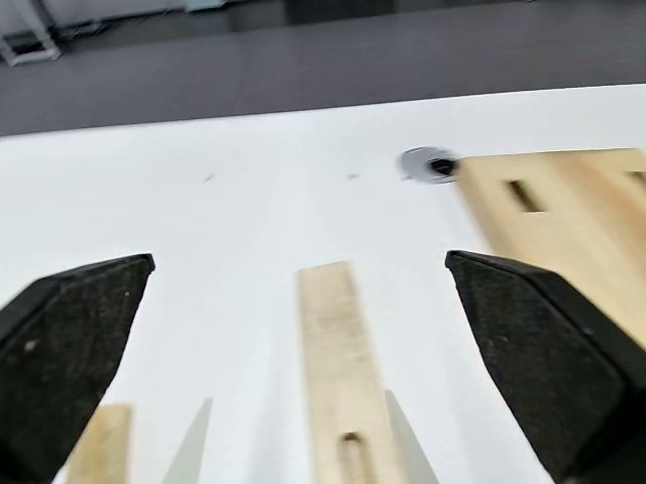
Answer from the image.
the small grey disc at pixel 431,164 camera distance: 309 mm
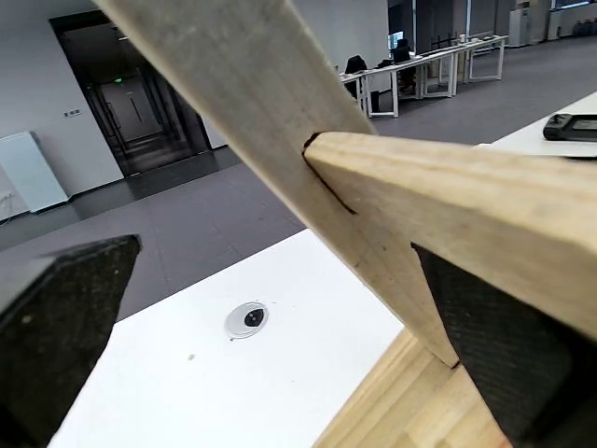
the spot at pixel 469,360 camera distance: 70 mm
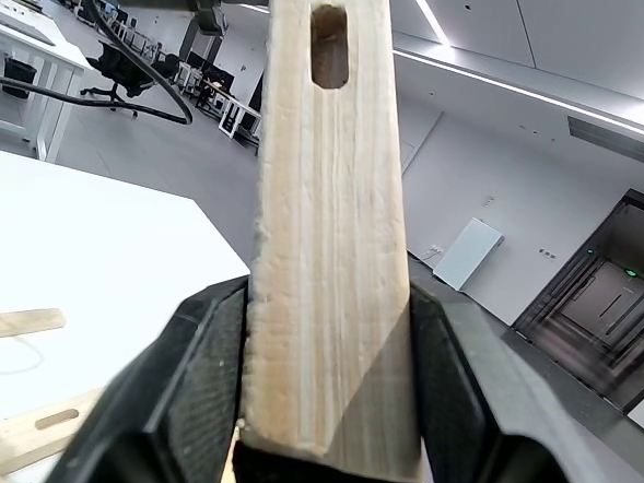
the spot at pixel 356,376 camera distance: 74 mm
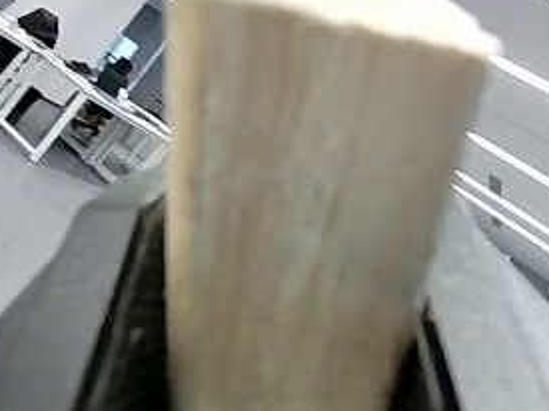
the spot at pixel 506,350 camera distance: 60 mm
